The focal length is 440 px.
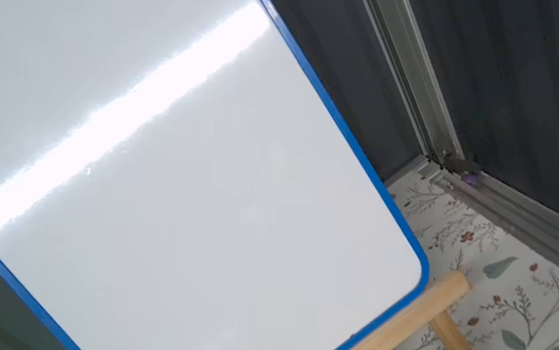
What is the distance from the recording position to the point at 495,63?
395mm

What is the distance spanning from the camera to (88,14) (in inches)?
10.47

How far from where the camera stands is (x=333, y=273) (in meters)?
0.259

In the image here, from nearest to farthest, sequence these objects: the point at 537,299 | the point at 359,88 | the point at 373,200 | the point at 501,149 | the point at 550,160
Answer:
the point at 373,200 → the point at 537,299 → the point at 550,160 → the point at 501,149 → the point at 359,88

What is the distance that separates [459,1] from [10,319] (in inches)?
21.13

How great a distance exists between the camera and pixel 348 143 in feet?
0.848

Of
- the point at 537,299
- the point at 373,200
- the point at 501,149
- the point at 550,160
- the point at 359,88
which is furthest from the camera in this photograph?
the point at 359,88

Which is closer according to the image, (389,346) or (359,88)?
(389,346)

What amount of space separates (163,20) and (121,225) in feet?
0.340

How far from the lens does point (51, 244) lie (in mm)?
272

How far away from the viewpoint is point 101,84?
26.7cm

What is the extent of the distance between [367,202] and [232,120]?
0.086 metres

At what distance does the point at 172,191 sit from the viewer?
266mm

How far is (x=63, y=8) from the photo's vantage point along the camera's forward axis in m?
0.267

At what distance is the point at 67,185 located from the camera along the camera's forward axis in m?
0.270

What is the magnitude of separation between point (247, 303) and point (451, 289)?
0.130 metres

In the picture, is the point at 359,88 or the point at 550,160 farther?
the point at 359,88

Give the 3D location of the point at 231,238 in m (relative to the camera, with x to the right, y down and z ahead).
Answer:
(-0.025, 0.036, 0.264)

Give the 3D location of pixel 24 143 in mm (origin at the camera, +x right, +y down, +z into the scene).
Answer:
(-126, -11, 271)

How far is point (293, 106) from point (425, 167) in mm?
349

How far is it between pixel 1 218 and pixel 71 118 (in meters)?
0.062

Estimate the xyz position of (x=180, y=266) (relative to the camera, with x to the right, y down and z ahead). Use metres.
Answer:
(-0.053, 0.050, 0.267)

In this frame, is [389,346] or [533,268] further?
[533,268]
